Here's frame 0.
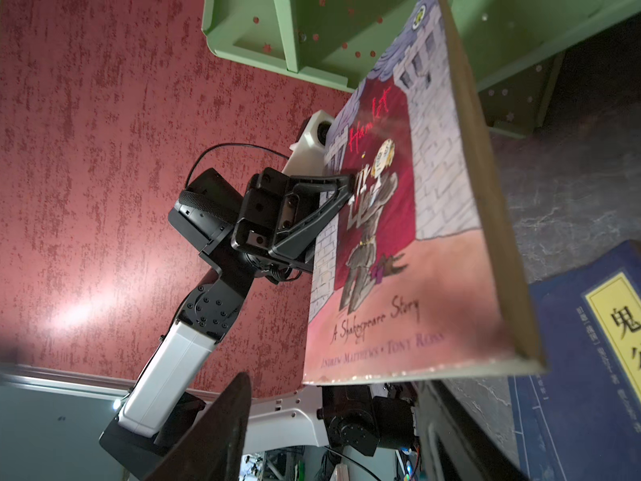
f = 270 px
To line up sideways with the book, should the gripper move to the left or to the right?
Right.
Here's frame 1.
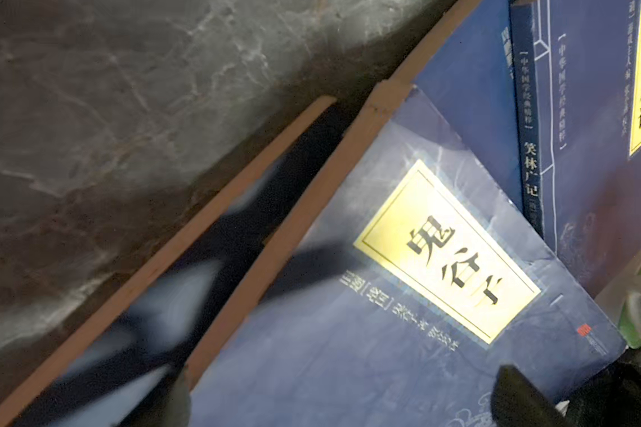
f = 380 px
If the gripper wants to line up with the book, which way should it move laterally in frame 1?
Right.
